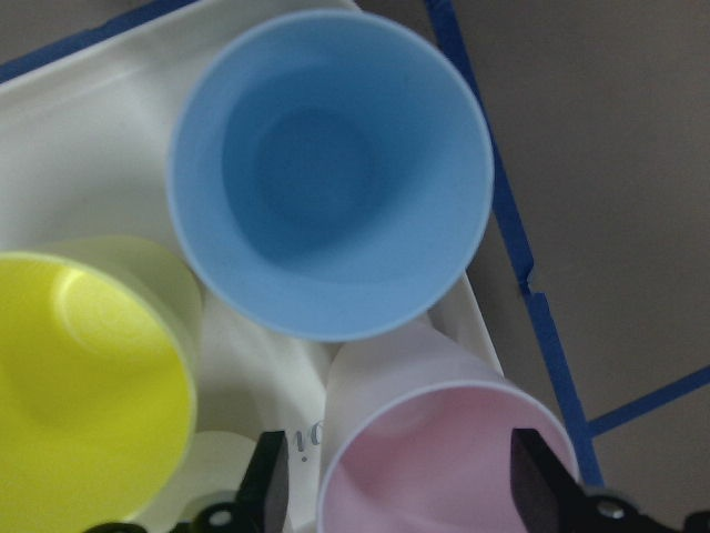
Taking the yellow cup @ <77, 401> as the closer one, how much farther is the blue cup @ <332, 166> in millimeters? Answer: 26 millimeters
In three-dimensional space, how far apart are the blue cup @ <332, 166> and the spot at <648, 298> in millimeters? Answer: 161 millimeters
depth from camera for the spot at <247, 337>
[millimeters] Answer: 209 millimeters
Guess how far the spot at <429, 146> is from the lens. [millimeters] Answer: 144 millimeters
How far into the scene is the spot at <648, 298>, counting from the camera in millimeters? Answer: 240 millimeters
Looking from the camera, how much further away is the spot at <622, 376> than the spot at <243, 38> in millimeters? Answer: 135 millimeters
Are the camera and the spot at <204, 290> separated by more than 100 millimeters? (yes/no) Answer: yes
